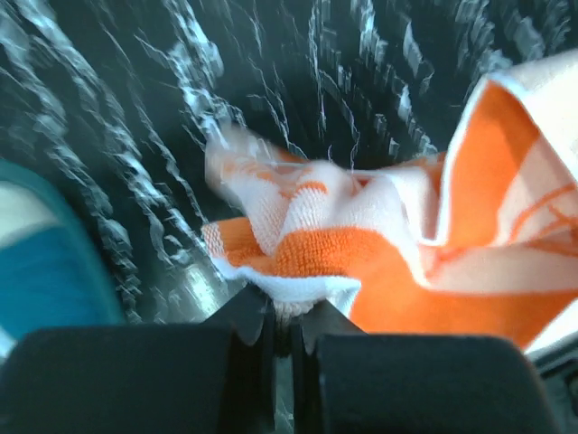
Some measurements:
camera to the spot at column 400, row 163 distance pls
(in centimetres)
42.5 centimetres

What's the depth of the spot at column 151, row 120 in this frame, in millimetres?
404 millimetres

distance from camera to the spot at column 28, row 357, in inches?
1.3 inches

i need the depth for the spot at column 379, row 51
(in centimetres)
42.1 centimetres

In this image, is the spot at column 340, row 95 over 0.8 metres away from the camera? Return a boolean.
False

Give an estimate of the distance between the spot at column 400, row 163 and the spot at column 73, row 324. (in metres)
0.392 metres

